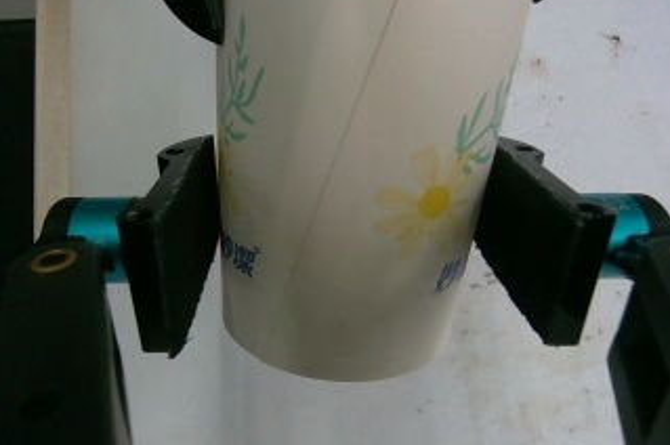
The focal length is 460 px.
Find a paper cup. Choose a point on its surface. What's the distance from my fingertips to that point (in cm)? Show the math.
Where the fingertips would meet: pixel (344, 219), depth: about 11.2 cm
Paper cup: pixel (374, 26), depth: about 6.1 cm
Forward = object depth - fingertip depth = 6.1 - 11.2 = -5.1 cm
Right of the fingertips: about 0.0 cm
Down from the fingertips: about -2.9 cm
Straight-line distance = sqrt(forward^2 + right^2 + down^2) = sqrt((-5.1)^2 + 0.0^2 + (-2.9)^2) = 5.9 cm
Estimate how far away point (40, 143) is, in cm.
17.2
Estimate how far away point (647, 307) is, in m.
0.06
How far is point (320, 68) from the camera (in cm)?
6.4
